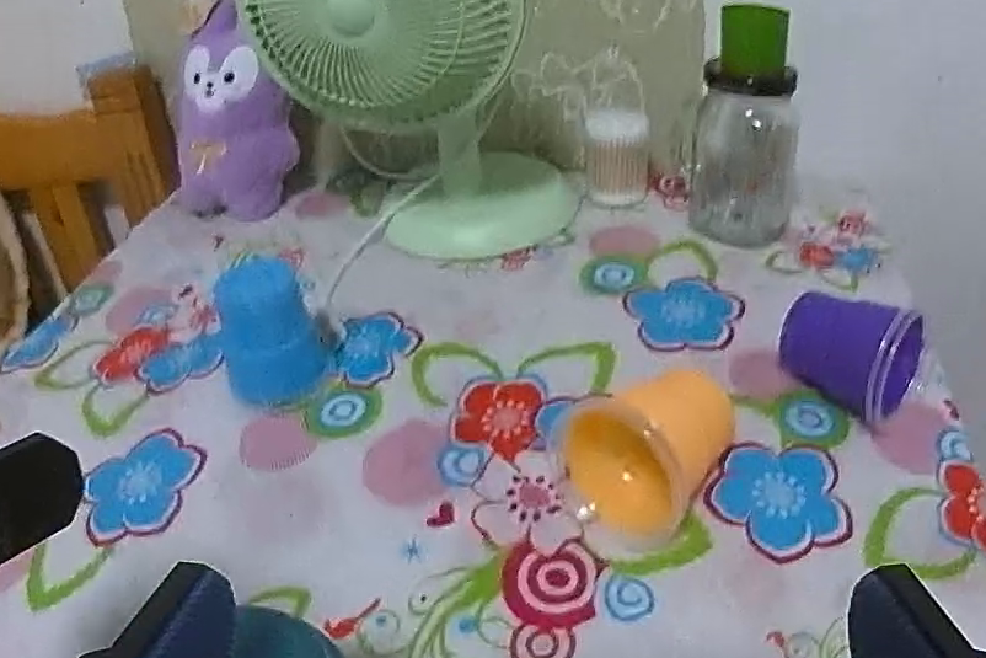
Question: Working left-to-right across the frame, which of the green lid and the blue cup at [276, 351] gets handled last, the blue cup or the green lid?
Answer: the green lid

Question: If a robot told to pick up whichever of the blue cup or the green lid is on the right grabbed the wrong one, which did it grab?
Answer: the blue cup

